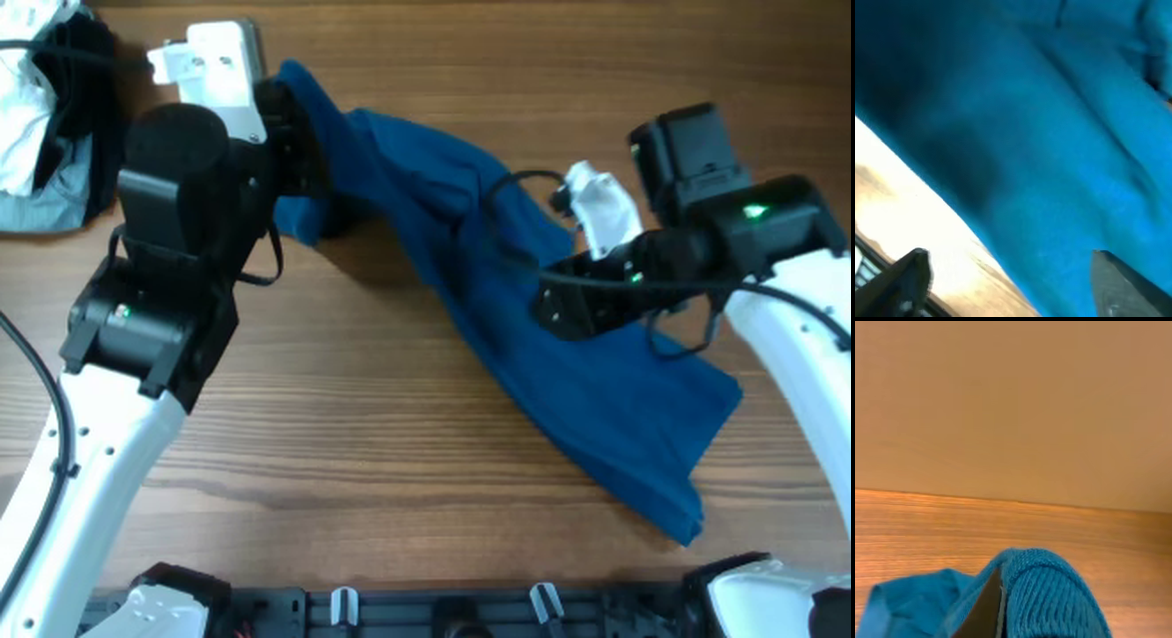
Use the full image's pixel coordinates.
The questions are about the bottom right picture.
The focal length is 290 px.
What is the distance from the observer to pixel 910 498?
54.5 cm

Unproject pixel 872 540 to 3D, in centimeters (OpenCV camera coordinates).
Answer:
(-22.7, 9.9, 46.3)

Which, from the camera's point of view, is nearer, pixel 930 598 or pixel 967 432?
pixel 930 598

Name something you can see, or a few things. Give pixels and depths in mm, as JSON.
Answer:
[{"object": "plain beige wall", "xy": [1018, 400], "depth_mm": 435}]

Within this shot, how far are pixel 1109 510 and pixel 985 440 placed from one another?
379mm

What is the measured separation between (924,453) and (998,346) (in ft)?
0.716

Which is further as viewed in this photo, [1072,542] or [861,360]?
[1072,542]

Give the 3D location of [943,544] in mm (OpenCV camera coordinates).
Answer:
(-121, 112, 495)

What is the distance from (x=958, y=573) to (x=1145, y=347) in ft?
1.431

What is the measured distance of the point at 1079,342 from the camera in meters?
0.375

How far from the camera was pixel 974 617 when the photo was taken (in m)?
0.062

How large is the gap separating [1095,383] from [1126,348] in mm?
61

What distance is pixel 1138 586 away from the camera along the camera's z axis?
1.814 ft

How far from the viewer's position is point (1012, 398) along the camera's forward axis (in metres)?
0.429

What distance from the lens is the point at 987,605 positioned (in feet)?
0.221

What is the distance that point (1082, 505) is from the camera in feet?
2.200

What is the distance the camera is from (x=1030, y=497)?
619 millimetres

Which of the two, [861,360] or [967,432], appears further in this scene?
[967,432]
